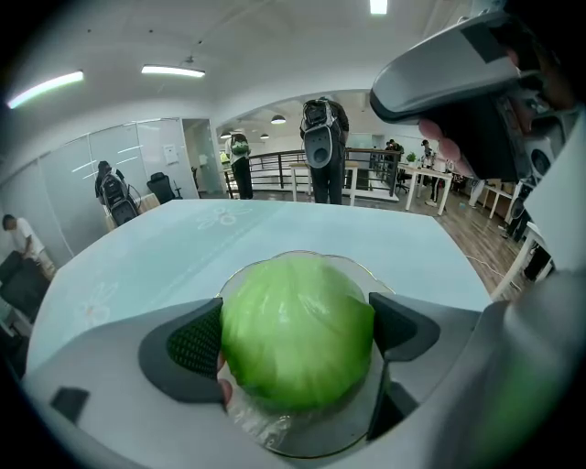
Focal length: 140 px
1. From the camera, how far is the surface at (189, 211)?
17.0 inches.
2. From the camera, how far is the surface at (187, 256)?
8.1 inches.
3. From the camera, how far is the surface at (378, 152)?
85.1 inches.
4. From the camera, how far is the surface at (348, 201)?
93.4 inches.
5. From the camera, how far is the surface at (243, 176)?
94.2 inches.
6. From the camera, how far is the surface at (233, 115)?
100.2 inches.
